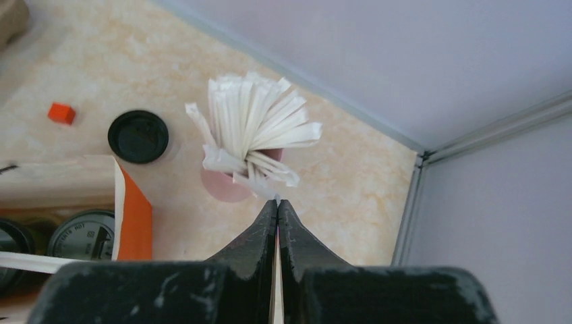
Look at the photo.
- From where this photo was taken, how far away is the spot at pixel column 359, row 217 (centimetres)?
- Around 59.7 cm
- distance camera the spot at pixel column 296, row 131
[centimetres]
- Around 38.1 cm
- How far is the spot at pixel column 437, row 59 from where the picture was taken (centimetres)?
- Around 49.7 cm
